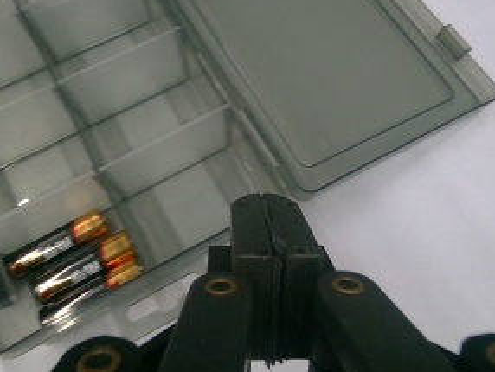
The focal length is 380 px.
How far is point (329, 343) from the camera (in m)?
0.068
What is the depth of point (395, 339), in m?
0.057
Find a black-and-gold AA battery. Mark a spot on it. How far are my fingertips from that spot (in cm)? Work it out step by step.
Where the fingertips would meet: pixel (257, 222), depth: about 11.2 cm
Black-and-gold AA battery: pixel (83, 229), depth: about 17.6 cm
Ahead = object depth - fingertip depth = 17.6 - 11.2 = 6.4 cm
Right of the fingertips: about -7.6 cm
Down from the fingertips: about 0.7 cm
Total distance = sqrt(ahead^2 + right^2 + down^2) = sqrt(6.4^2 + (-7.6)^2 + 0.7^2) = 10.0 cm
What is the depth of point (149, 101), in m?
0.212
